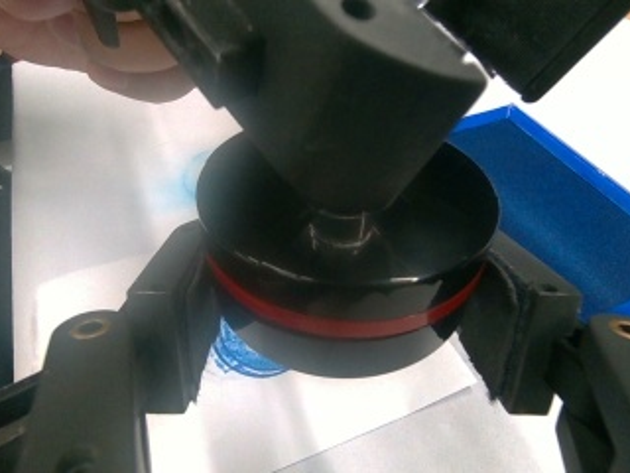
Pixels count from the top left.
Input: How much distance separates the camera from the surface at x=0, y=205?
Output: 25.3 cm.
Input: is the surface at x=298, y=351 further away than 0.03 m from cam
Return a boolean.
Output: True
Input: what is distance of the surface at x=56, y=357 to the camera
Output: 6.1 cm.
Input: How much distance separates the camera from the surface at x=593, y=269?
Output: 18.2 cm.
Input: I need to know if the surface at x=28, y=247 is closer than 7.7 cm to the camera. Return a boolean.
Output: False
